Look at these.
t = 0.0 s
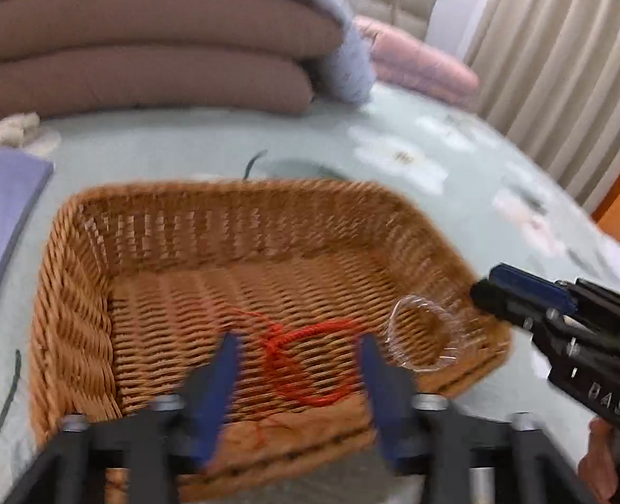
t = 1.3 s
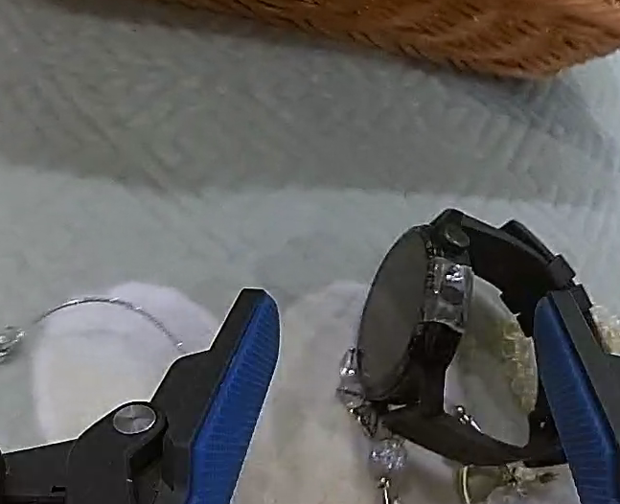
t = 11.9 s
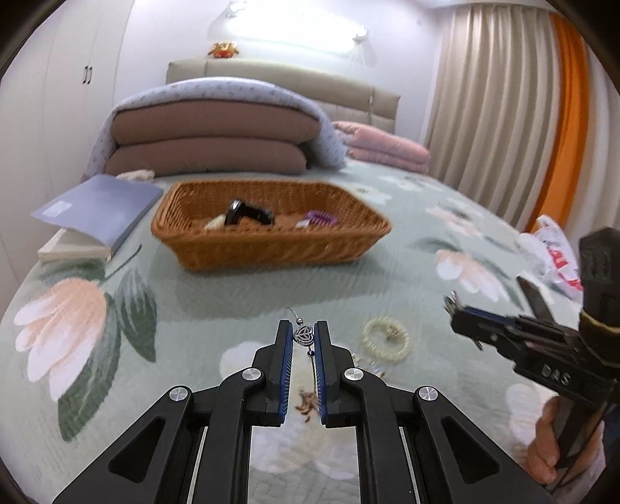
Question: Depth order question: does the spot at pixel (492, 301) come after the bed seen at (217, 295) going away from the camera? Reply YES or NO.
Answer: YES

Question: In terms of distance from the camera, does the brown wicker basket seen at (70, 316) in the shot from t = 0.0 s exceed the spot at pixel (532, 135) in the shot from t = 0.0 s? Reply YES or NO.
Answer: NO

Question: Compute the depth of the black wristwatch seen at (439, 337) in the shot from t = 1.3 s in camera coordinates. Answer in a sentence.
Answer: Looking through the camera, the black wristwatch seen at (439, 337) in the shot from t = 1.3 s is about 12.2 cm away.

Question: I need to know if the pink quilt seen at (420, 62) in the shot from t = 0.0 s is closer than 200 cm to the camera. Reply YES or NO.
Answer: YES

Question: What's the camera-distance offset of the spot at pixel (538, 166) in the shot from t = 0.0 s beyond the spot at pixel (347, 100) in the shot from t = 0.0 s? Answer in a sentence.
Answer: The front-to-back separation from the spot at pixel (347, 100) in the shot from t = 0.0 s back to the spot at pixel (538, 166) in the shot from t = 0.0 s is 79.2 cm.

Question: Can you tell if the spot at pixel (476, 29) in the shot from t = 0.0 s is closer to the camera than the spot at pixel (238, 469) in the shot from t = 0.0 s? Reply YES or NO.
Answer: NO

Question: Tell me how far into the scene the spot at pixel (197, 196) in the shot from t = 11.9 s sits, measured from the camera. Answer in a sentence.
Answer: The depth at the spot at pixel (197, 196) in the shot from t = 11.9 s is 33.2 cm.

